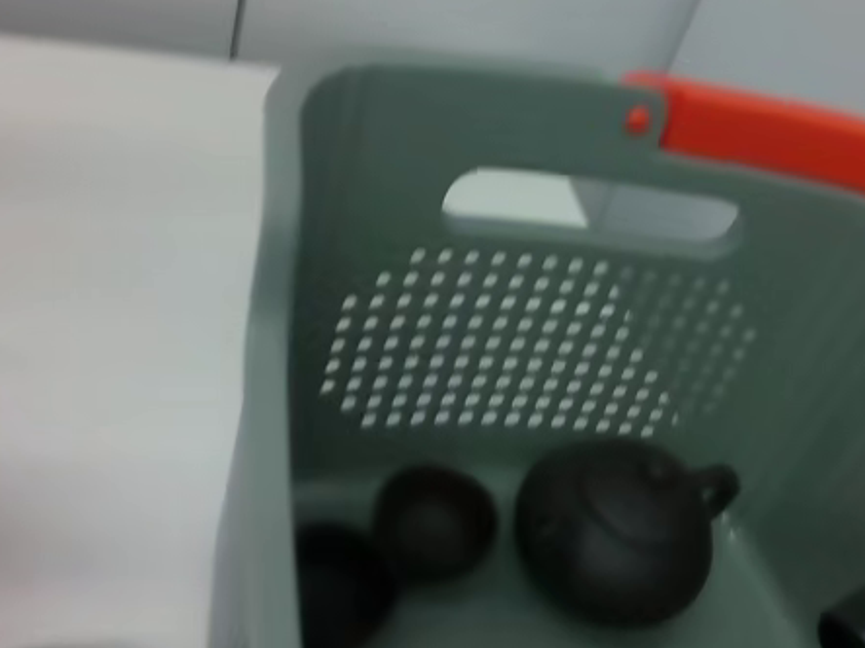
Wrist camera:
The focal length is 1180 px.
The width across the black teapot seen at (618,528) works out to 7.6 cm.
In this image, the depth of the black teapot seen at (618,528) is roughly 44.4 cm.
